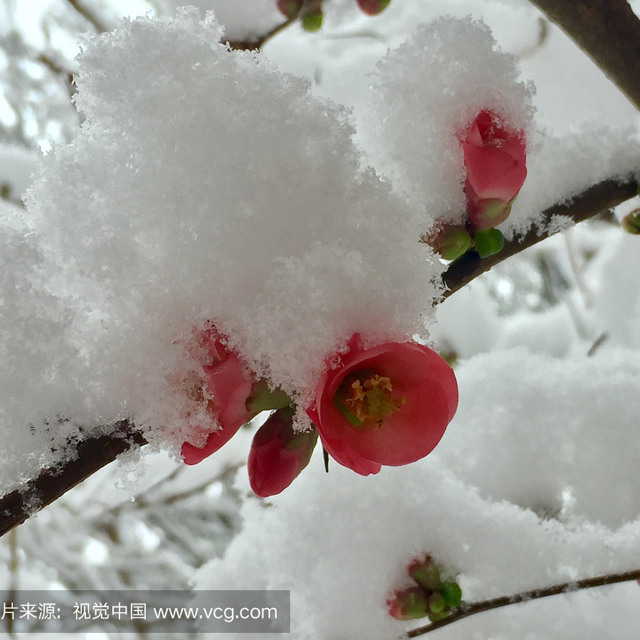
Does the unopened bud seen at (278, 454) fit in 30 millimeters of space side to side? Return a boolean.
True
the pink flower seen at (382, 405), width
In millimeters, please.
28 millimeters
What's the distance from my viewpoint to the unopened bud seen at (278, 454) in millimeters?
154 millimeters
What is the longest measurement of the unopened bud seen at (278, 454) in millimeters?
20 millimeters
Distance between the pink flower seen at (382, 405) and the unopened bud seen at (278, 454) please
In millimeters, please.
28 millimeters
